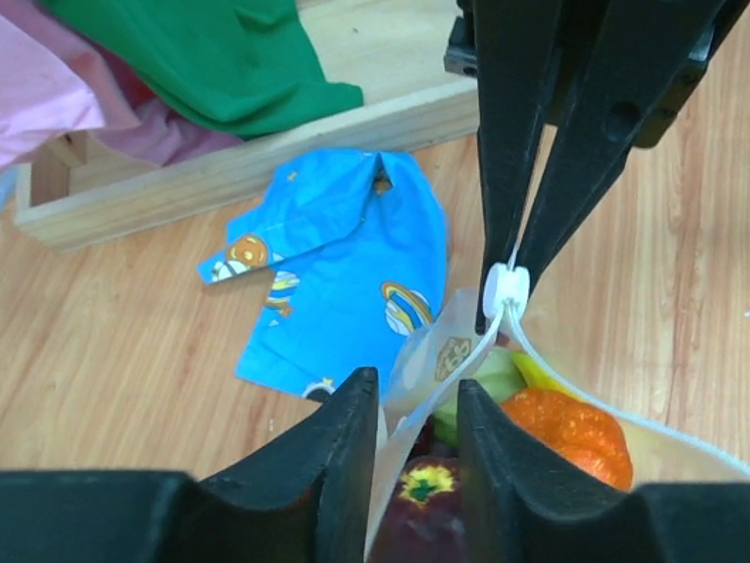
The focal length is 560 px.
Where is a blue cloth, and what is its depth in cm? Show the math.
Pixel: (354, 243)
Edges: (200, 274), (445, 274)
Apparent span = 445 - 200 = 245 px
Physical span: about 20.1 cm
Distance = focal length * physical span / apparent span = 560 * 20.1 / 245 = 45.9 cm
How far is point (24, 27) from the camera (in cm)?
29.2
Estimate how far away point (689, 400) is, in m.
0.391
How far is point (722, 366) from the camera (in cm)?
39.8
